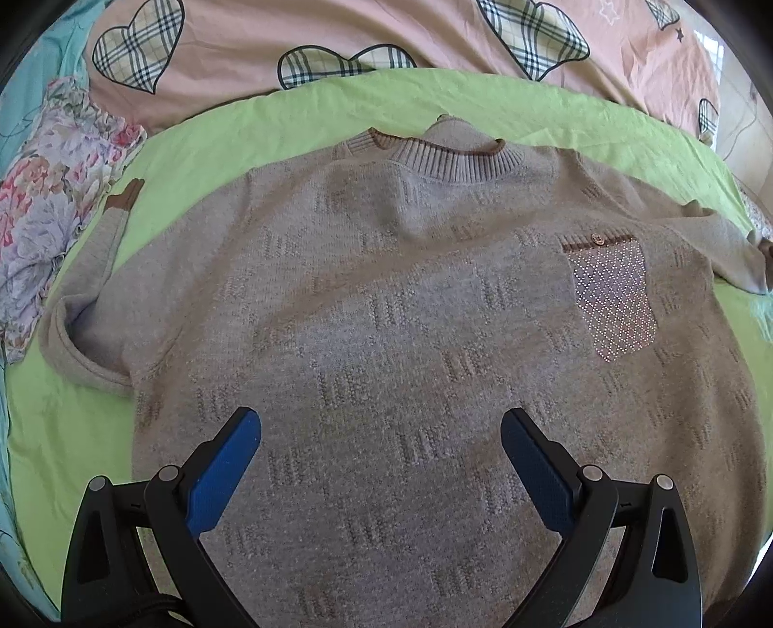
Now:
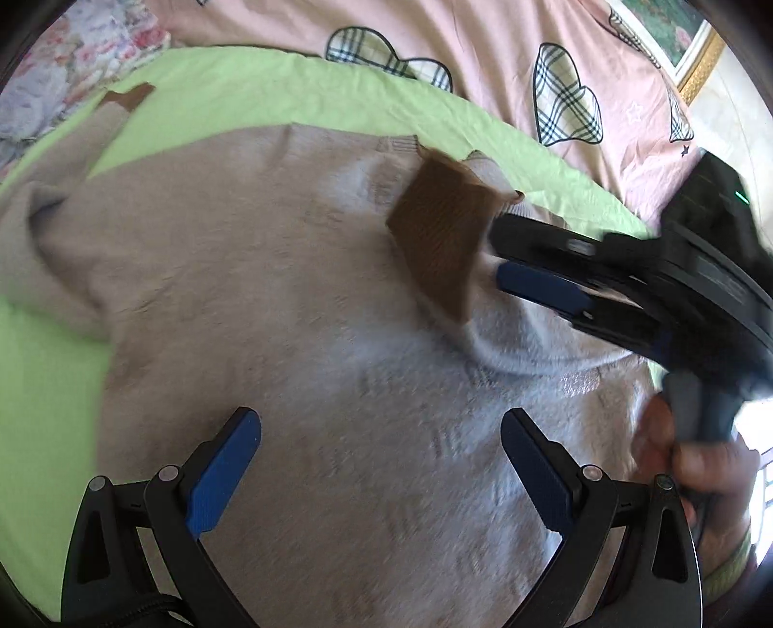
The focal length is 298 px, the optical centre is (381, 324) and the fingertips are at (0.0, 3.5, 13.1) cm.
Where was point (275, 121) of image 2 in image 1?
[240, 172]
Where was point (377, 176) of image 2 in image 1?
[330, 186]
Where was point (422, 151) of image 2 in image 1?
[382, 141]
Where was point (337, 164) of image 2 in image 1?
[294, 190]
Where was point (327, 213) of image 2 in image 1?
[286, 243]
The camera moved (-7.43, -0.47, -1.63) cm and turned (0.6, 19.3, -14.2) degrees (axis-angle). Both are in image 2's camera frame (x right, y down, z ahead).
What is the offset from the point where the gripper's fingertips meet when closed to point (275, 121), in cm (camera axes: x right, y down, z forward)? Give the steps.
Match in image 1: (240, 172)
Lens distortion: large, but it has little effect on this depth
Without the rotation = (240, 172) rotated by (-0.6, -19.3, 14.2) degrees = (148, 90)
Shift in x = 148 − 275 = -127 px
Pixels from centre = 148 − 381 = -233 px
Depth = (focal length × move right − pixels from centre × move ahead) / shift = (298 × (-7.43) − (-233) × (-1.63)) / (-127) = (-2214.14 − 379.79) / (-127) = -2593.93 / (-127) = 20.4 cm
Right of the camera ≈ -9.2 cm
Down from the camera ≈ -17.7 cm
From the fingertips = (right, down, depth) − fingertips = (-9.2, -17.7, 20.4) − (0.0, 3.5, 13.1) = (-9.2, -21.2, 7.3) cm
Between the fingers? no
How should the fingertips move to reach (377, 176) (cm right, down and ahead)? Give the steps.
Match in image 1: (330, 186)
Lens distortion: small
Without the rotation = (330, 186) rotated by (-0.6, -19.3, 14.2) degrees = (259, 154)
Shift in x = 259 − 377 = -118 px
Pixels from centre = 259 − 381 = -122 px
Depth = (focal length × move right − pixels from centre × move ahead) / shift = (298 × (-7.43) − (-122) × (-1.63)) / (-118) = (-2214.14 − 198.86) / (-118) = -2413 / (-118) = 20.4 cm
Right of the camera ≈ -0.3 cm
Down from the camera ≈ -11.1 cm
From the fingertips = (right, down, depth) − fingertips = (-0.3, -11.1, 20.4) − (0.0, 3.5, 13.1) = (-0.3, -14.6, 7.3) cm
Between the fingers? no
